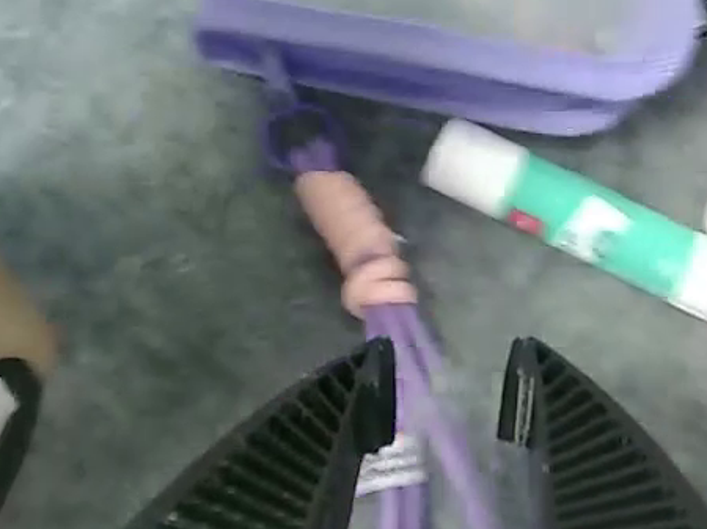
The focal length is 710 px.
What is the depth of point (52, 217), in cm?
19.6
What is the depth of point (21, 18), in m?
0.210
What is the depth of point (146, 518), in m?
0.084
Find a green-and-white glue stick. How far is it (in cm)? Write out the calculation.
Pixel: (684, 266)
Edge pixels: (571, 254), (603, 187)
Size in pixels = sqrt((603 - 571)^2 + (254 - 187)^2) = 74 px
Physical size: about 1.9 cm
Depth = focal length * physical size / size in pixels = 710 * 1.9 / 74 = 18.2 cm
